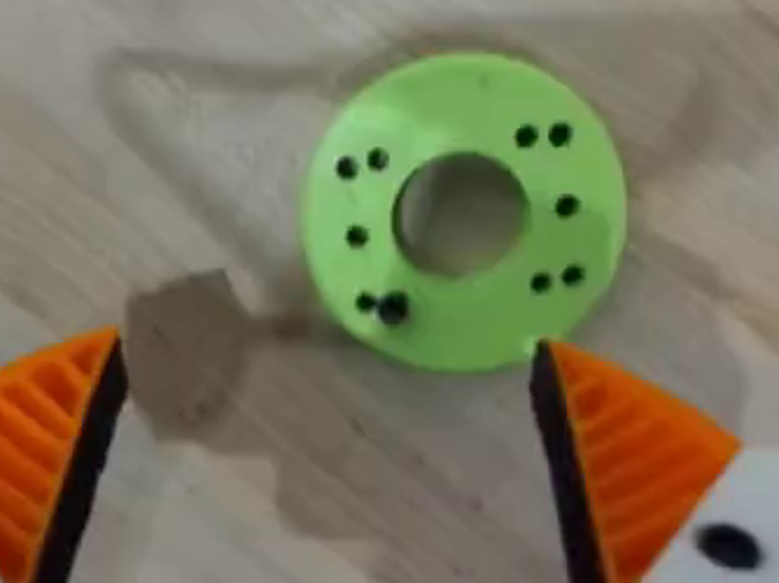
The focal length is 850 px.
What gripper opening do I need for the green disc?
(A) 87.1 centimetres (B) 8.7 centimetres (C) 40.4 centimetres (D) 18.7 centimetres

(B)

